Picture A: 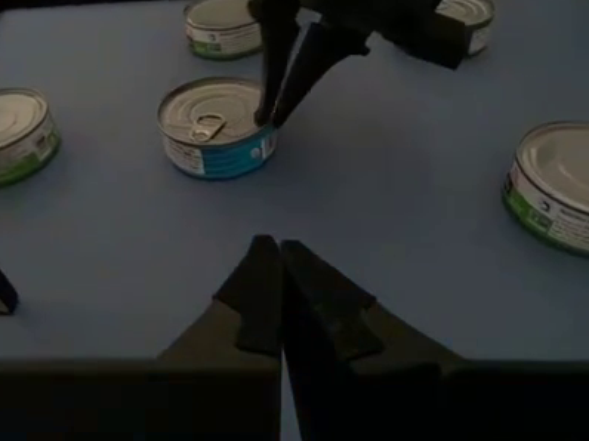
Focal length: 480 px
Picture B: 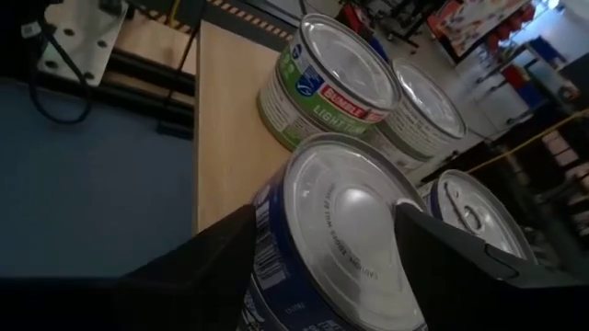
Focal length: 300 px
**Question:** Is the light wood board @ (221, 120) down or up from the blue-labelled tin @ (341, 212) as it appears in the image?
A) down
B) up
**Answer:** B

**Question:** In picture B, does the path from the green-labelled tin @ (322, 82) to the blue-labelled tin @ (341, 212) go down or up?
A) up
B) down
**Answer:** B

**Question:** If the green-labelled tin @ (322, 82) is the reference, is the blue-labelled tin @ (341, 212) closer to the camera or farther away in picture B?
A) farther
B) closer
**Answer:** B

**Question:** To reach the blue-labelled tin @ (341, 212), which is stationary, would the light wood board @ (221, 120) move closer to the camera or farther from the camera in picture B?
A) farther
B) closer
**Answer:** B

